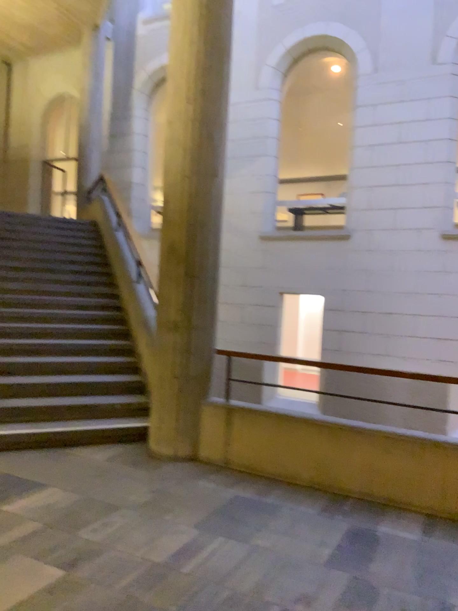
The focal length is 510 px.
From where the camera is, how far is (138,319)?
4.58 m

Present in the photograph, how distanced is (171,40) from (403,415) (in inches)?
137

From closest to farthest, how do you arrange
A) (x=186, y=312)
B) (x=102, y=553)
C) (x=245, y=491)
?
(x=102, y=553)
(x=245, y=491)
(x=186, y=312)

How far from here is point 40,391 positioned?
4.83m

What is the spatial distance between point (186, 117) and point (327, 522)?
3.22 metres

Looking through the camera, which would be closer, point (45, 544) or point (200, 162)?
point (45, 544)

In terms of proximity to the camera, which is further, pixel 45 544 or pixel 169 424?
pixel 169 424

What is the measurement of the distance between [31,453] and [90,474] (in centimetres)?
73

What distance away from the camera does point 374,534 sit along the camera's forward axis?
3.03 meters

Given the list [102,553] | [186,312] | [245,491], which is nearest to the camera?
[102,553]

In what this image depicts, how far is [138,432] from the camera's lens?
4703 mm

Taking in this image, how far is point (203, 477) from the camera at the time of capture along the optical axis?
3.83 m

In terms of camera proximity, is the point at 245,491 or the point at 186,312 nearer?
the point at 245,491

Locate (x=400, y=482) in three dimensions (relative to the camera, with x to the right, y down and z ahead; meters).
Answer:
(1.19, 1.26, 3.52)

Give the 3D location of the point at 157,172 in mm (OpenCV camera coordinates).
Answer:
(-599, -1076, 4316)

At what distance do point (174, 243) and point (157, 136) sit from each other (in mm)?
948

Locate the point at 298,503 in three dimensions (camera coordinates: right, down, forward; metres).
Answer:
(0.47, 1.38, 3.44)

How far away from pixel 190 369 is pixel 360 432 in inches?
56.9

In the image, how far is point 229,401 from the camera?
13.8ft

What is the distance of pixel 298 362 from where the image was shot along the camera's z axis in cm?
402

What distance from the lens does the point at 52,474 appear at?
12.1 feet

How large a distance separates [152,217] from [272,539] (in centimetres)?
269

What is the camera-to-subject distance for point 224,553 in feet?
8.98
